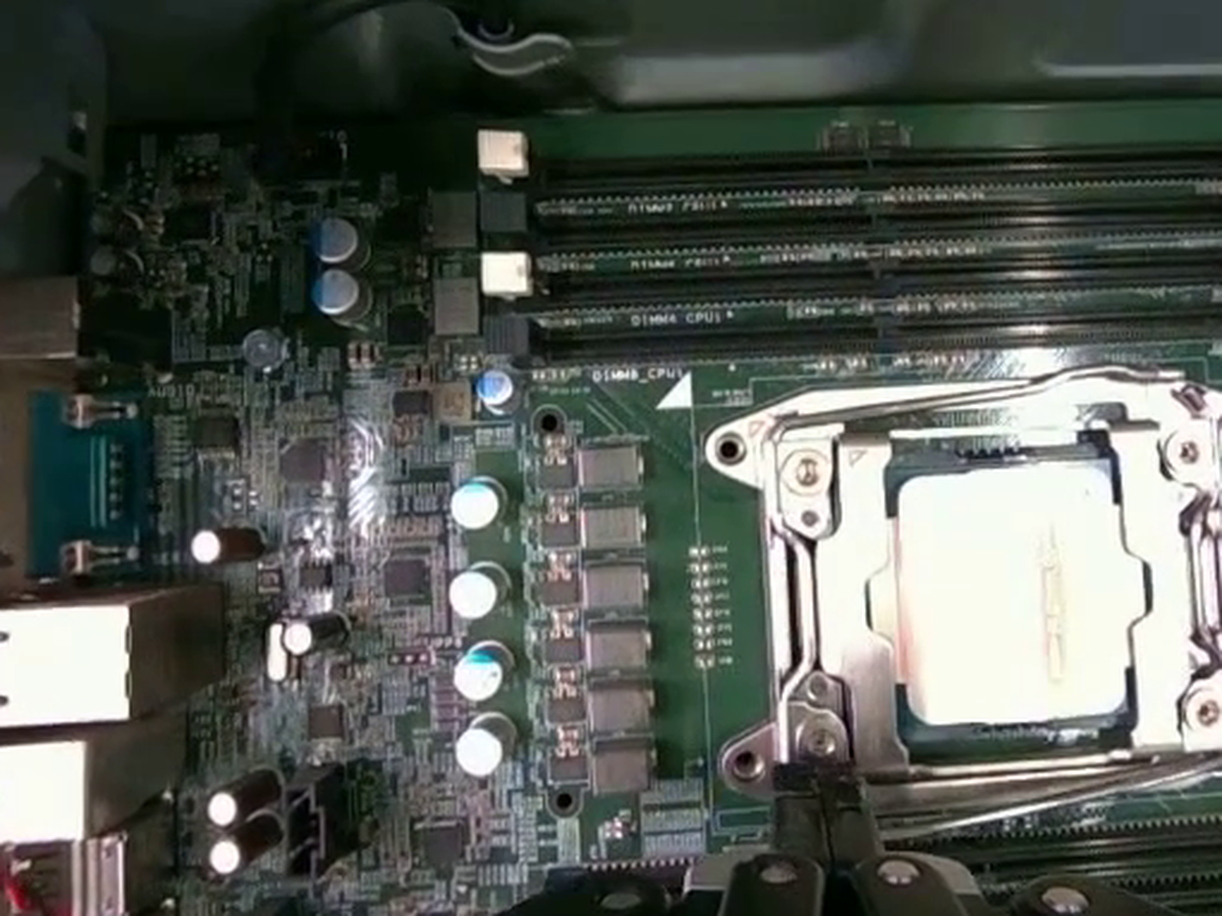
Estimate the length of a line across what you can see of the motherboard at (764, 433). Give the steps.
Real size ≈ 13.0 cm
Opposite edges: (764, 110), (766, 837)
Size in the image = √((766 − 764)² + (837 − 110)²) = 727 px
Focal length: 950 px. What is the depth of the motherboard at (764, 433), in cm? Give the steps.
Distance = focal length × real size ÷ size in the image = 950 × 13.0 ÷ 727 = 17.0 cm
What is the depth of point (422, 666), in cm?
16.5
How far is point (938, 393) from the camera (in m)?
0.171
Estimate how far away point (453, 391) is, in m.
0.166
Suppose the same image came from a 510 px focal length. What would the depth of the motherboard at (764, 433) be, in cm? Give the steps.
Distance = focal length × real size ÷ size in the image = 510 × 13.0 ÷ 727 = 9.1 cm
